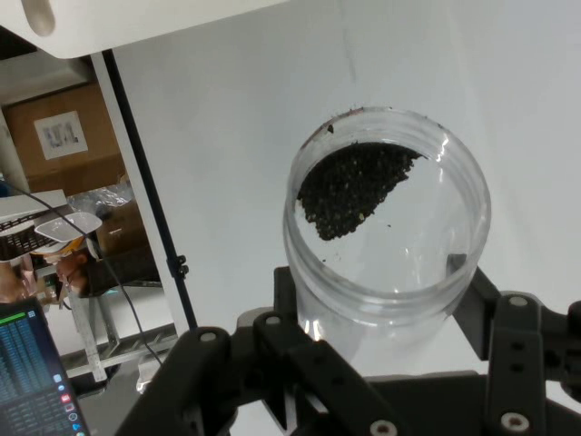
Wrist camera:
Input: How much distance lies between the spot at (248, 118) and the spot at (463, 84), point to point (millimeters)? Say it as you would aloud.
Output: Four hundred thirty-nine millimetres
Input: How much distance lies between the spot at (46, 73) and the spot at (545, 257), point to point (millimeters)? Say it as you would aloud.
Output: One thousand one hundred eleven millimetres
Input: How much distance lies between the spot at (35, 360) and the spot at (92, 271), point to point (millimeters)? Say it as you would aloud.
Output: One thousand one hundred eighty-five millimetres
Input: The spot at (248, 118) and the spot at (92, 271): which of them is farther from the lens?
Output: The spot at (92, 271)
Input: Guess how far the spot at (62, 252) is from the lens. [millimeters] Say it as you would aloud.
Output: Two thousand four hundred fifty-four millimetres
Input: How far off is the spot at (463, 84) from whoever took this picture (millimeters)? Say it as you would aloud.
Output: One thousand one hundred ten millimetres
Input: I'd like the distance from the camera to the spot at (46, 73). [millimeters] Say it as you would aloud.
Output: One thousand one hundred sixty-four millimetres
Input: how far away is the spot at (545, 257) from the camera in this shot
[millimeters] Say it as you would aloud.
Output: One thousand one hundred fifty-four millimetres
